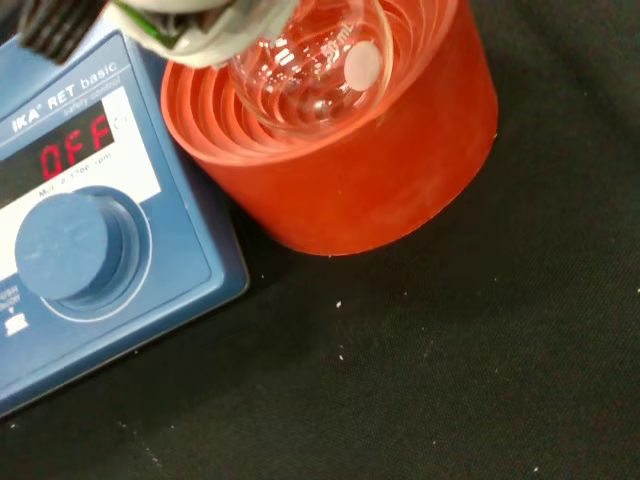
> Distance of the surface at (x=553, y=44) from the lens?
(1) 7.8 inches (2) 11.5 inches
1
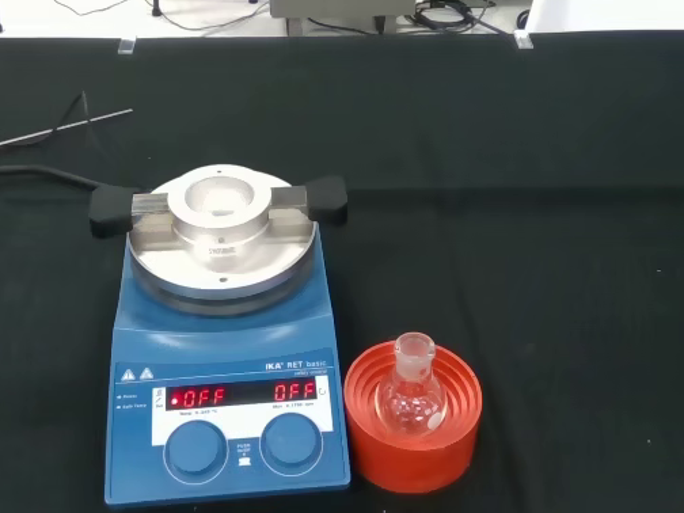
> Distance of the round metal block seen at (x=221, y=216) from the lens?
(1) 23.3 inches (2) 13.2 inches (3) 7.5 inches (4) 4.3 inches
1
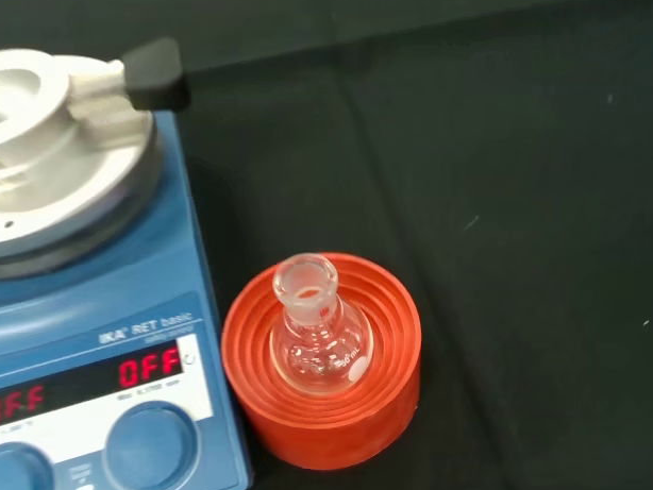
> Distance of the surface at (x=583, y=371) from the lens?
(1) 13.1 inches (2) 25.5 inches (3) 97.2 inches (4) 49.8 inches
1
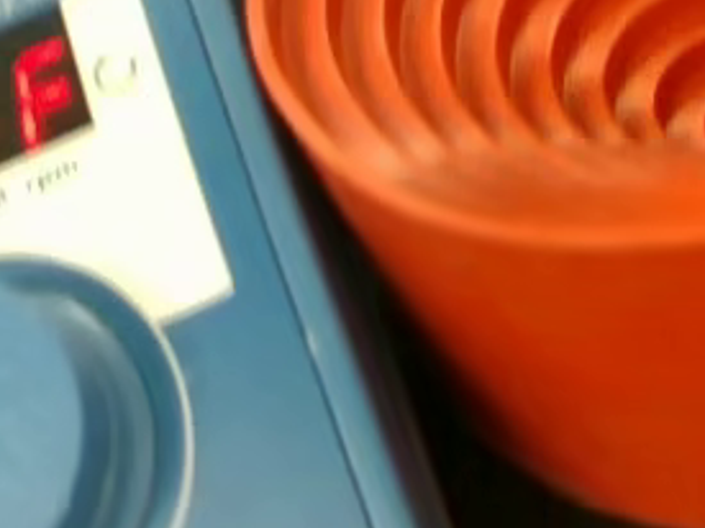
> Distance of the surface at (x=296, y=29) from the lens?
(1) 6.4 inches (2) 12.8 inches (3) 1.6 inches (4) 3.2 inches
1
